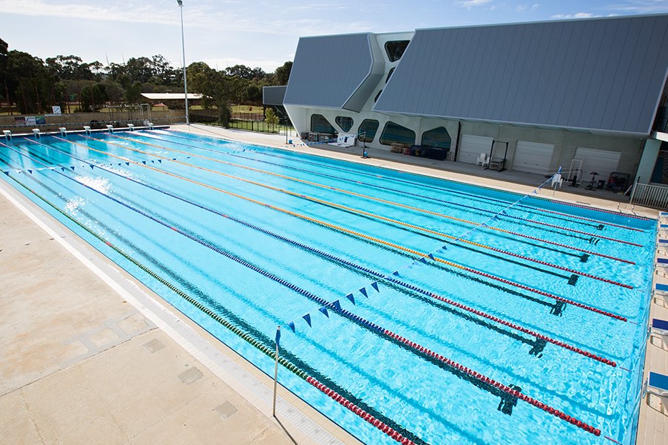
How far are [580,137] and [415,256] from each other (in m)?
13.0

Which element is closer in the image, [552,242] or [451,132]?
[552,242]

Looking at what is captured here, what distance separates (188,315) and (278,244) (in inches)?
153

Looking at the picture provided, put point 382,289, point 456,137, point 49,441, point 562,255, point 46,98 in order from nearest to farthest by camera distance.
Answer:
point 49,441
point 382,289
point 562,255
point 456,137
point 46,98

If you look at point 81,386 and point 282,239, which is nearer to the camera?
point 81,386

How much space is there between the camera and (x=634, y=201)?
15.3m

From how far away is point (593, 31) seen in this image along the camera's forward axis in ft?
53.5

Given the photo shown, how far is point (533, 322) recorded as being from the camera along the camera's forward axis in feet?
25.5

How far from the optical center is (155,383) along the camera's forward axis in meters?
5.07

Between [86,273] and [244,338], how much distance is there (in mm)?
3886

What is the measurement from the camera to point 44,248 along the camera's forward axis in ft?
28.9

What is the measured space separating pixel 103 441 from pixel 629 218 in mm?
16195

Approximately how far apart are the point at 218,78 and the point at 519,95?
40009 mm

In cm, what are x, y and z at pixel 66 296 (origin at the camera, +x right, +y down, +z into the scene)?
(-499, 139, 691)

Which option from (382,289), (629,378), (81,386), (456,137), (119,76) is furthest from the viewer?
(119,76)

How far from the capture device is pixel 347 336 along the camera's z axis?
700cm

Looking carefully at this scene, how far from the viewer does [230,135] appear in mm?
29850

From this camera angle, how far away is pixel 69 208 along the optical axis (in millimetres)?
12399

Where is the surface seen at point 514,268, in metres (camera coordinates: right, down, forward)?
(4.60, 1.20, 9.97)

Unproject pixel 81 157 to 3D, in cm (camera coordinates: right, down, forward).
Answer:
(-1400, -360, 2075)

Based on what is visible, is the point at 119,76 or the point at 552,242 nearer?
the point at 552,242

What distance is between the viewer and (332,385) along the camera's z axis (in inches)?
231

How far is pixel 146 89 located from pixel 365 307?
228ft
